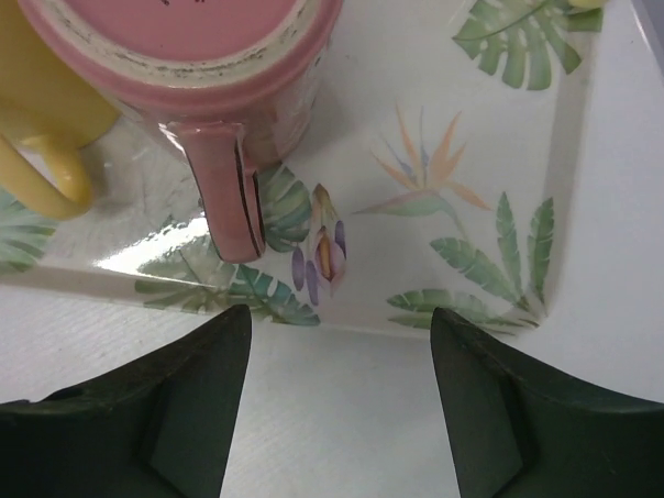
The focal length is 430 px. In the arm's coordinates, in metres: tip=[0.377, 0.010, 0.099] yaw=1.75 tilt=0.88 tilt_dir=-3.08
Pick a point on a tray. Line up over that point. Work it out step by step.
Tray: at (363, 144)
Spot straight below the gripper: (320, 298)
Offset right in the picture ~ 0.022 m
Offset up in the picture ~ 0.082 m
Picture right, in the arm's axes = (cos(yaw), sin(yaw)) = (cos(1.75), sin(1.75)) = (-0.178, 0.984)
Picture up, in the arm's axes = (-sin(yaw), cos(yaw)) = (-0.984, -0.178)
Move = offset right * picture right + offset up * picture up = 0.022 * (-0.178, 0.984) + 0.082 * (-0.984, -0.178) = (-0.085, 0.007) m
New position = tip + move = (0.377, 0.010) + (-0.085, 0.007) = (0.292, 0.017) m
Length of the move = sqrt((-0.085)**2 + 0.007**2) = 0.085 m
Lined up before moving (within 0.02 m)? 0.085 >= 0.02, so no
